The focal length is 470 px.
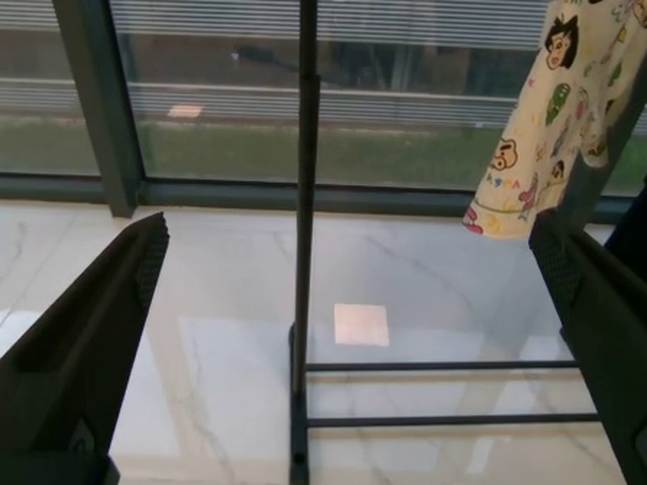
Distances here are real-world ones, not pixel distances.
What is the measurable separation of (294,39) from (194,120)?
386 millimetres

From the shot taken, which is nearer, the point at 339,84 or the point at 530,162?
the point at 530,162

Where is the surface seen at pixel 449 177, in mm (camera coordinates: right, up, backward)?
(411, 212, -1568)

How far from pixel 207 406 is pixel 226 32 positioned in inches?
37.13

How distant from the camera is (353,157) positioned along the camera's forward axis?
1.516m

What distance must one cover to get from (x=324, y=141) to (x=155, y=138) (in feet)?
1.708

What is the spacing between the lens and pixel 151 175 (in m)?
1.526

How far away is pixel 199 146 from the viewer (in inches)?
58.15

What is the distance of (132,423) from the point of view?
37.60 inches

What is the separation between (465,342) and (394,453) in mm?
342

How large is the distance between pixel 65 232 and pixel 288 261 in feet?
2.182

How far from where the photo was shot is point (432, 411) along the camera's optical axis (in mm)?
1022

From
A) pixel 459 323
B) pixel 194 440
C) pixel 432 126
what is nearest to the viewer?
pixel 194 440

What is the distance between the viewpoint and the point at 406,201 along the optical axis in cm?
154.3

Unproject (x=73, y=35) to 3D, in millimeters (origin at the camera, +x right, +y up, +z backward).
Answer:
(-571, 473, -1065)

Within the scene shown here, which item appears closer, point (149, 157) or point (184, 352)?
point (184, 352)

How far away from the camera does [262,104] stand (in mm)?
1400

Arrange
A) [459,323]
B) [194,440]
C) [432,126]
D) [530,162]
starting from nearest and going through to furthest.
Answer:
[530,162] < [194,440] < [459,323] < [432,126]

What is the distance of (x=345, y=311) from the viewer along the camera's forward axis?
3.957 ft

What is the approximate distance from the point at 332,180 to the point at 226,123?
38.2cm

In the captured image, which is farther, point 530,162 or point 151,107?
point 151,107

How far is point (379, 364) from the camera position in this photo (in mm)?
1092

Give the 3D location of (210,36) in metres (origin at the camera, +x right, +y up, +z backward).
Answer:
(-0.301, 0.551, -1.265)
